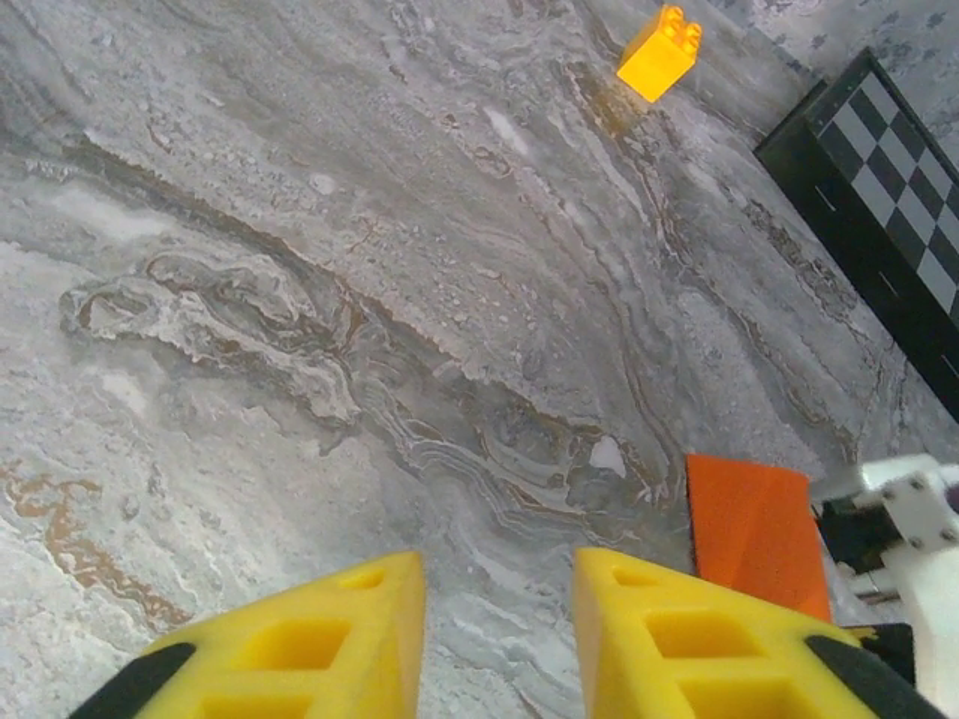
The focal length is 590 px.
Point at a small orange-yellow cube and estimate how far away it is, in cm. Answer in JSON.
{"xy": [658, 51], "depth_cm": 36.1}
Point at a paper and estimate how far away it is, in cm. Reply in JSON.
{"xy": [757, 532], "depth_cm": 31.3}
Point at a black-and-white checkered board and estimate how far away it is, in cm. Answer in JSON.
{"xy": [884, 195], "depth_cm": 42.9}
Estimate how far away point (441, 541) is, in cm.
22.9
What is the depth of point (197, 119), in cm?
23.4
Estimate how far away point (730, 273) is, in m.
0.375
